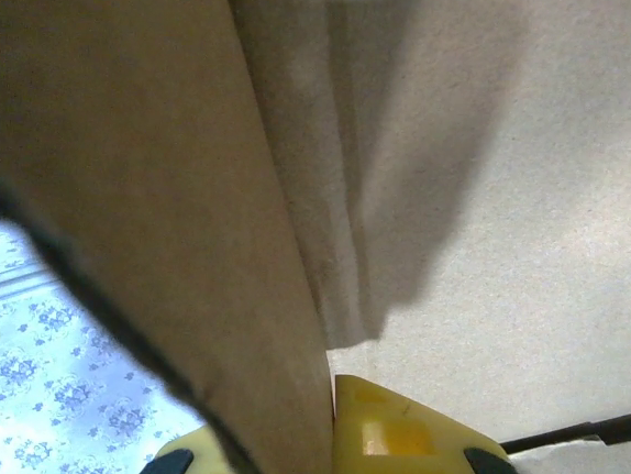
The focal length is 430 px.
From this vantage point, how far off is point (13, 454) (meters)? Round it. 0.59 meters.
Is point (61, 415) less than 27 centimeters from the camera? No.
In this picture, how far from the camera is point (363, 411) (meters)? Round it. 0.07 meters.
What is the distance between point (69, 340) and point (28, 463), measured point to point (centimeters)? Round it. 17 centimeters.
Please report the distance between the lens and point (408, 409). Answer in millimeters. 75 millimeters.
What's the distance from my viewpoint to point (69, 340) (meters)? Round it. 0.63 meters.
